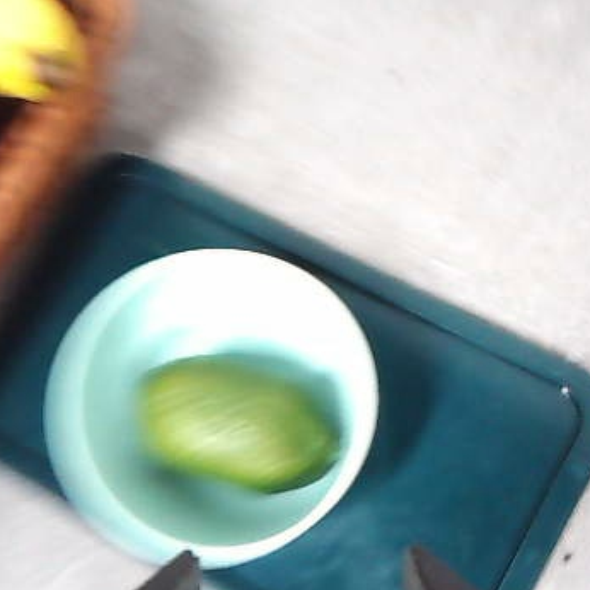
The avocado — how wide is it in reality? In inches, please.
1.7
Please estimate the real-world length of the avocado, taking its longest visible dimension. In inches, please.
3.2
